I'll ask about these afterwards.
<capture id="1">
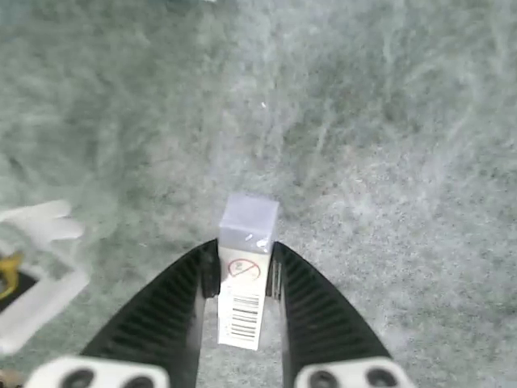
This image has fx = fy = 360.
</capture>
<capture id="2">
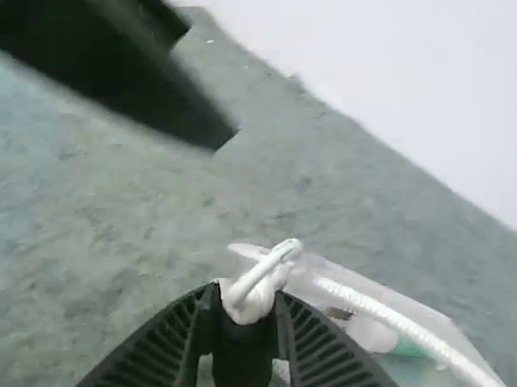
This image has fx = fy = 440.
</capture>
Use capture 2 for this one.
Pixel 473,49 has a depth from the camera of 425 millimeters.
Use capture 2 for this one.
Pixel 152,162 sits 373 millimeters from the camera.
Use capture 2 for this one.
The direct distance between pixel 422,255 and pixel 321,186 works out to 108 millimeters.
